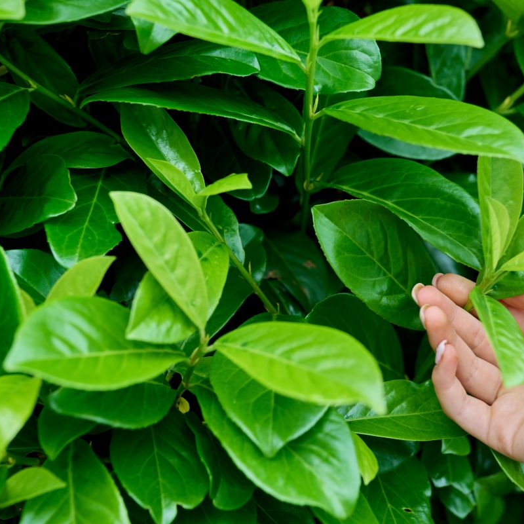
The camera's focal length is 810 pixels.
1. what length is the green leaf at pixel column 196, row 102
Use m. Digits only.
0.103
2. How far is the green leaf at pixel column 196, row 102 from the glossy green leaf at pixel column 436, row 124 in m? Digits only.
0.115
